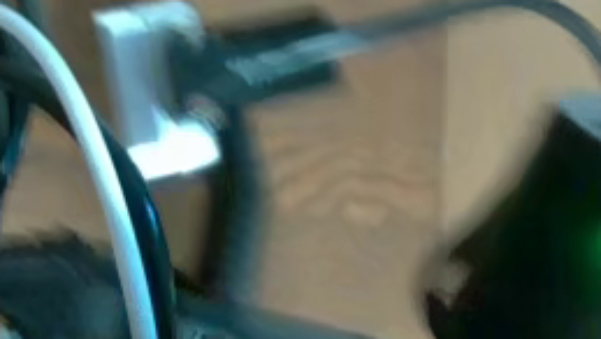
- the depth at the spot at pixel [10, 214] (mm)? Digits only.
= 339
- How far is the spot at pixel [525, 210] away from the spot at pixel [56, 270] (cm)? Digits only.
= 9.4
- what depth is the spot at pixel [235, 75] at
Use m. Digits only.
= 0.172
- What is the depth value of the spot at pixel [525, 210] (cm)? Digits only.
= 16.3
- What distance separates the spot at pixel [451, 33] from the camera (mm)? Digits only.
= 942
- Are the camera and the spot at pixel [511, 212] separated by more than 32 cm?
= No
